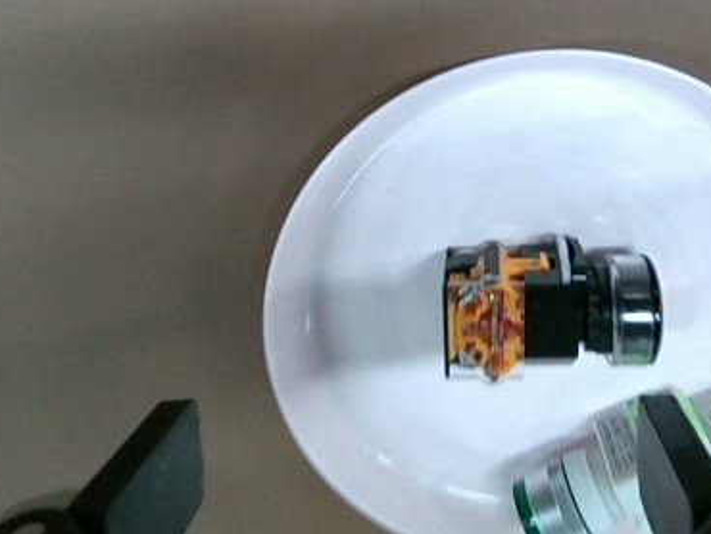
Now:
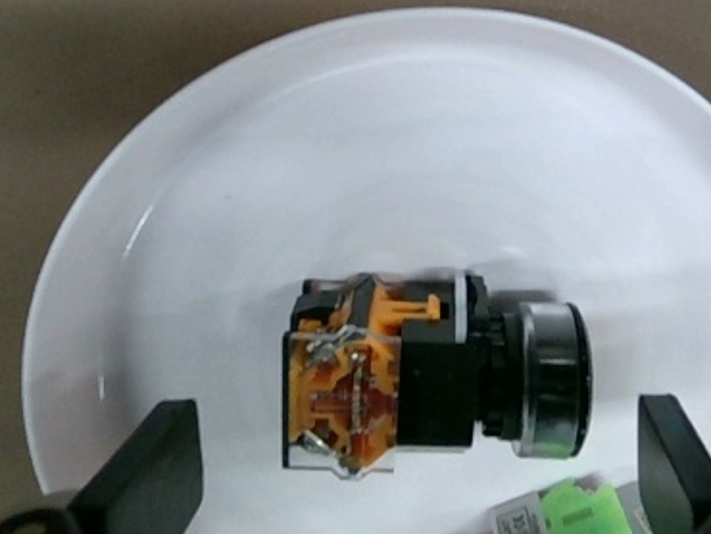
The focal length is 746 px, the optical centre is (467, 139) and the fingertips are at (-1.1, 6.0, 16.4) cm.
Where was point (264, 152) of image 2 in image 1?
[414, 158]
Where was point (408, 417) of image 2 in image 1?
[531, 338]
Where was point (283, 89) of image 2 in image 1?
[426, 113]
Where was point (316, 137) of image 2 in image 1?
[451, 145]
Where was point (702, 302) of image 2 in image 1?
out of view
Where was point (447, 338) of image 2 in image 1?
[556, 281]
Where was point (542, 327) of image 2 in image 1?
[624, 272]
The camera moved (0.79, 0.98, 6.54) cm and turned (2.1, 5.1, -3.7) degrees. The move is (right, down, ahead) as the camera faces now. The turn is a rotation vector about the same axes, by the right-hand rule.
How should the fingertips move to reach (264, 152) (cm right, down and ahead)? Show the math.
Match in image 1: (414, 158)
Lens distortion: small
Corrected for the turn = (414, 158) rotated by (-2.1, -5.1, 3.7) degrees = (345, 180)
Shift in x = 345 - 264 = 81 px
Pixels from centre = 345 - 467 = -122 px
Depth = (focal length * move right - pixels from centre * move ahead) / shift = (746 * 0.79 - (-122) * 6.54) / 81 = (589.34 - (-797.88)) / 81 = 1387.22 / 81 = 17.1 cm
Right of the camera = (x - centre x) * depth / focal length = (264 - 467) * 17.1 / 746 = -4.7 cm
Down from the camera = (y - centre y) * depth / focal length = (152 - 139) * 17.1 / 746 = 0.3 cm
Offset = (right, down, depth) - fingertips = (-4.7, 0.3, 17.1) - (-1.1, 6.0, 16.4) = (-3.6, -5.7, 0.7) cm
Between the fingers? no
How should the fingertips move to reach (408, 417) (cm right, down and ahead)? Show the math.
Match in image 1: (531, 338)
Lens distortion: small
Corrected for the turn = (531, 338) rotated by (-2.1, -5.1, 3.7) degrees = (451, 369)
Shift in y = 369 - 417 = -48 px
Pixels from centre = 369 - 139 = 230 px
Depth = (focal length * move down - pixels from centre * move ahead) / shift = (746 * 0.98 - 230 * 6.54) / (-48) = (731.08 - 1504.2) / (-48) = -773.12 / (-48) = 16.1 cm
Right of the camera = (x - centre x) * depth / focal length = (408 - 467) * 16.1 / 746 = -1.3 cm
Down from the camera = (y - centre y) * depth / focal length = (417 - 139) * 16.1 / 746 = 6.0 cm
Offset = (right, down, depth) - fingertips = (-1.3, 6.0, 16.1) - (-1.1, 6.0, 16.4) = (-0.2, 0.0, -0.3) cm
Between the fingers? yes
